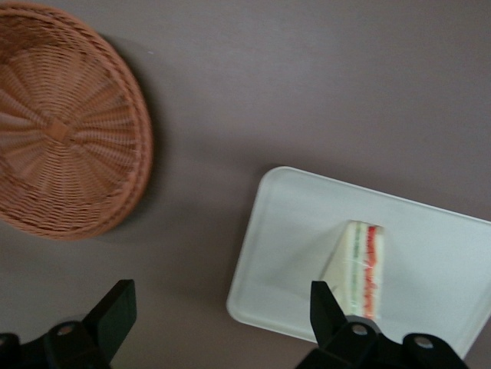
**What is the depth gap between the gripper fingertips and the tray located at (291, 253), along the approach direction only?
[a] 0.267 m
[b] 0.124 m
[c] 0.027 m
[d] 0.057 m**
a

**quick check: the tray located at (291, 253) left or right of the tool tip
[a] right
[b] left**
a

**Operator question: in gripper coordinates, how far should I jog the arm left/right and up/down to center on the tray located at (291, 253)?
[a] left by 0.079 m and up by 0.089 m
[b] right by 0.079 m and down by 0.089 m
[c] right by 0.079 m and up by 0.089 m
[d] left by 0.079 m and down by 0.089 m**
b

